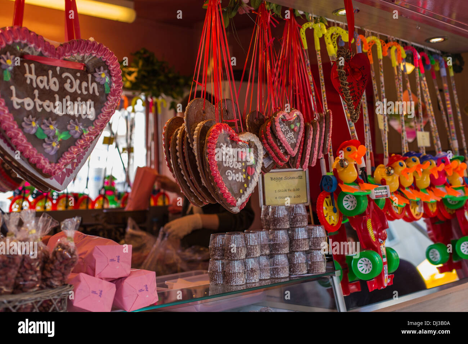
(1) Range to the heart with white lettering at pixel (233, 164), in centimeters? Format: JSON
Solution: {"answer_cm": 149.8}
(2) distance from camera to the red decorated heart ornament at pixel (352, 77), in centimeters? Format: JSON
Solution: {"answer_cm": 169.8}
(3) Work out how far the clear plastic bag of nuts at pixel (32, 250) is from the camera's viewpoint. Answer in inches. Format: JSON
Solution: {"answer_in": 52.2}
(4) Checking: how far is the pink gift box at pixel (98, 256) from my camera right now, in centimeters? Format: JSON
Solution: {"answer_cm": 142.9}
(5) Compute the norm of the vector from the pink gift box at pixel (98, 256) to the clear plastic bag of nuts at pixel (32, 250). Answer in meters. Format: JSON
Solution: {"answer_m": 0.147}
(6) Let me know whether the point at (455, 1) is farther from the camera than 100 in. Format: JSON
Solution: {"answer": false}
